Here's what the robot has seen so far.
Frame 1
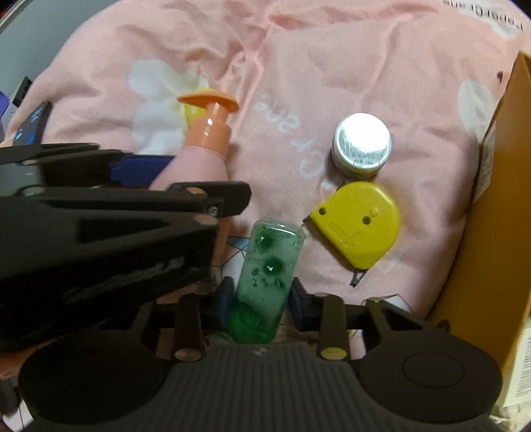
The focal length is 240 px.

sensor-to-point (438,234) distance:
13.8 cm
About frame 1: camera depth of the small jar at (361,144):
14.5 cm
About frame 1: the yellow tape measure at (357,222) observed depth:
14.8 cm
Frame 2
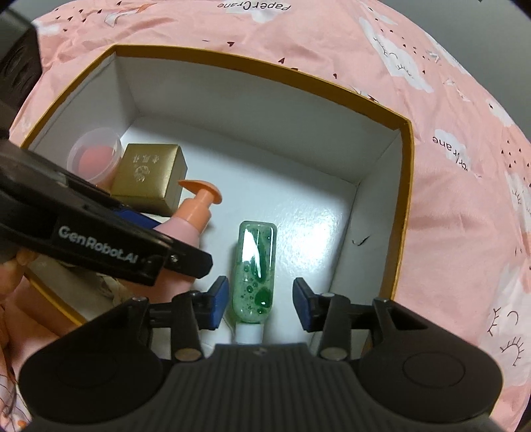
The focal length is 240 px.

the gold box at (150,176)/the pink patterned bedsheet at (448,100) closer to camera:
the gold box
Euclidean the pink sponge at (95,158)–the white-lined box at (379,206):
26.3 cm
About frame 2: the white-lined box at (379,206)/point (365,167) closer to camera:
the white-lined box at (379,206)
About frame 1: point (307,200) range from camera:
16.9 cm
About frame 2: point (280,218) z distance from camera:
23.9 cm
